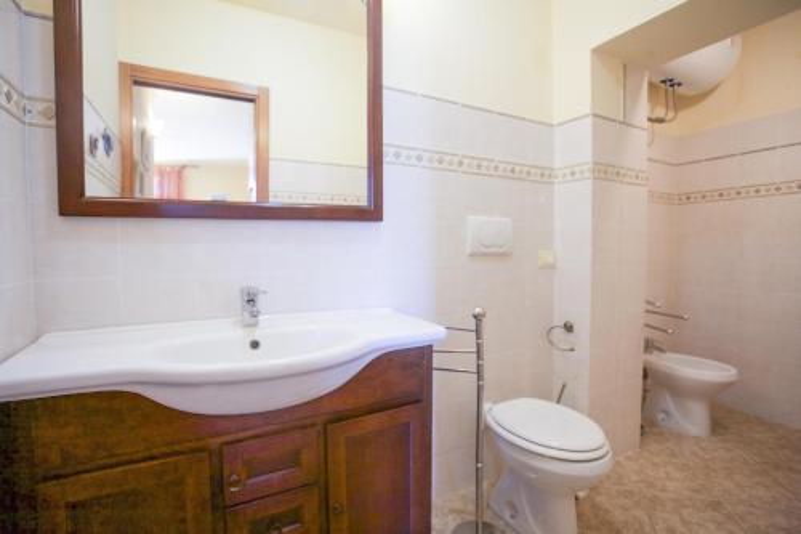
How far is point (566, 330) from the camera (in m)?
1.705
